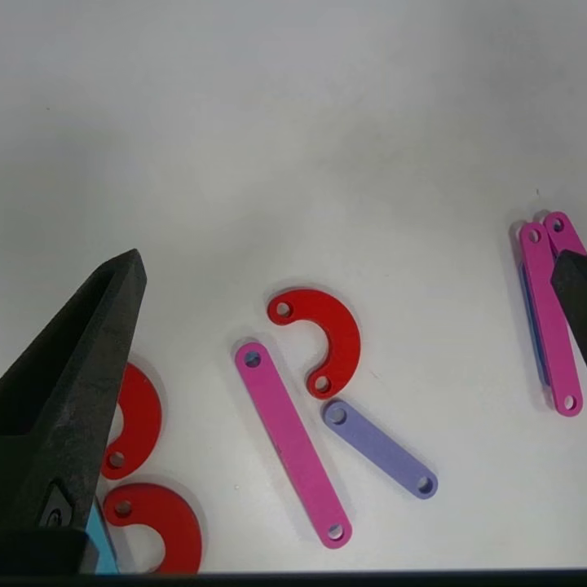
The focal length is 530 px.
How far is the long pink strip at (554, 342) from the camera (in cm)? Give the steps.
Real size ≈ 13.0 cm
Edge pixels: (530, 222), (569, 416)
Size in pixels = √((569 − 530)² + (416 − 222)²) = 198 px
Distance from the camera = focal length × real size / size in pixels = 530 × 13.0 / 198 = 34.8 cm
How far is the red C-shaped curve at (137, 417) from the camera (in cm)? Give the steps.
Real size ≈ 5.5 cm
Edge pixels: (123, 477), (147, 378)
Size in pixels = √((147 − 123)² + (477 − 378)²) = 102 px
Distance from the camera = focal length × real size / size in pixels = 530 × 5.5 / 102 = 28.6 cm
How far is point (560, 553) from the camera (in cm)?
34.7
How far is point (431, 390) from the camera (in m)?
0.336
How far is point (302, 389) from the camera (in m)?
0.319
